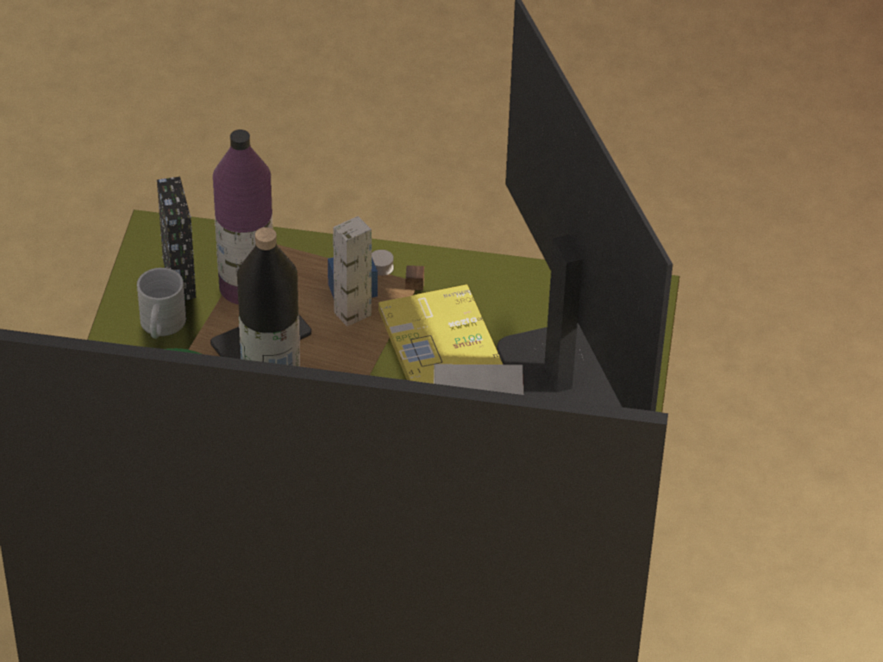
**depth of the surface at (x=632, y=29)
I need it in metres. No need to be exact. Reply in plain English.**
The picture puts the surface at (x=632, y=29) at a depth of 5.7 meters.

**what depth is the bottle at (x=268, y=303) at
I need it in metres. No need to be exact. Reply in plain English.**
The distance between the lens and the bottle at (x=268, y=303) is 3.7 meters.

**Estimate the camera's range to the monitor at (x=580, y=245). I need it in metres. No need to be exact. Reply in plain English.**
The monitor at (x=580, y=245) has a depth from the camera of 3.6 meters.

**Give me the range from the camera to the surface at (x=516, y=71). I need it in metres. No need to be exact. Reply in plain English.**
The estimated depth of the surface at (x=516, y=71) from the camera is 3.8 meters.

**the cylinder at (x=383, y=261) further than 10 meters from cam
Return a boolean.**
false

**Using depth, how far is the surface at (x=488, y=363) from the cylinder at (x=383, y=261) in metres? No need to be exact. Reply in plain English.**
Straight-line distance, the surface at (x=488, y=363) to the cylinder at (x=383, y=261): 0.3 meters.

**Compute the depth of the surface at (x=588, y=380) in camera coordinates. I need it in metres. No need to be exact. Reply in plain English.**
In camera coordinates, the surface at (x=588, y=380) has a depth of 3.9 meters.

